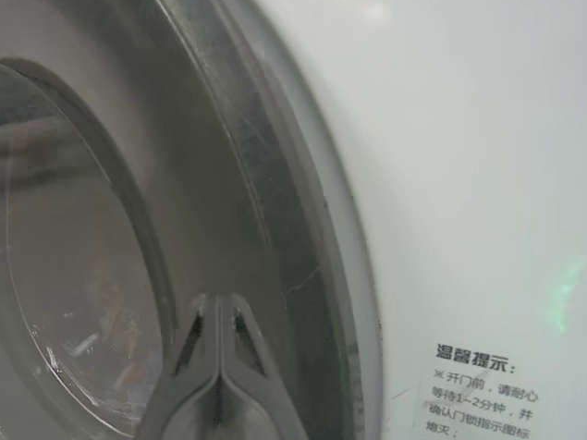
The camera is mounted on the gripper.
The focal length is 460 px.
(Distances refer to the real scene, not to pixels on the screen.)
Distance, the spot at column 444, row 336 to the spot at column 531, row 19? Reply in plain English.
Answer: The direct distance between the spot at column 444, row 336 and the spot at column 531, row 19 works out to 80 millimetres.
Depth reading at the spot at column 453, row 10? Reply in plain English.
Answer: Relative to the camera, the spot at column 453, row 10 sits at a depth of 118 millimetres.
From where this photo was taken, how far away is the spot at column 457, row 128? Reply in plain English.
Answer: Looking through the camera, the spot at column 457, row 128 is about 123 millimetres away.
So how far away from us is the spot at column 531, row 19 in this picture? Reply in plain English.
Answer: The spot at column 531, row 19 is at a depth of 113 millimetres.
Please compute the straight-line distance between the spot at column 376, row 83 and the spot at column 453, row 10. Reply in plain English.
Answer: The vector from the spot at column 376, row 83 to the spot at column 453, row 10 has a length of 24 millimetres.
